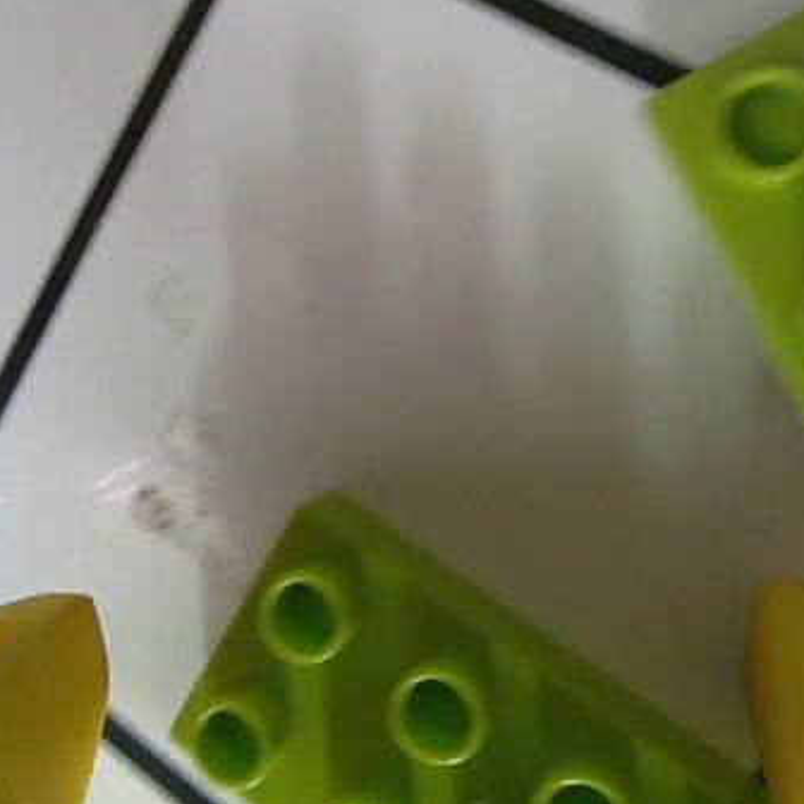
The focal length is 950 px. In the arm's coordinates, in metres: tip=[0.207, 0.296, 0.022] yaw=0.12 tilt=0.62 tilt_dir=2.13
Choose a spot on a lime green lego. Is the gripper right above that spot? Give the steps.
Lime green lego: at (448, 697)
Going straight down, the gripper lands at: (427, 631)
Error right in the picture: about 0.002 m
Error up in the picture: about -0.006 m
Picture right, in the arm's axes = (cos(yaw), sin(yaw)) = (cos(0.12), sin(0.12)) = (0.993, 0.120)
Picture up, in the arm's axes = (-sin(yaw), cos(yaw)) = (-0.120, 0.993)
Move = error right * picture right + error up * picture up = 0.002 * (0.993, 0.120) + (-0.006) * (-0.120, 0.993) = (0.003, -0.006) m
New position = tip + move = (0.207, 0.296) + (0.003, -0.006) = (0.210, 0.290) m
Distance to move = sqrt(0.003^2 + (-0.006)^2) = 0.007 m
Lined up (within 0.02 m)? 0.007 < 0.02, so yes
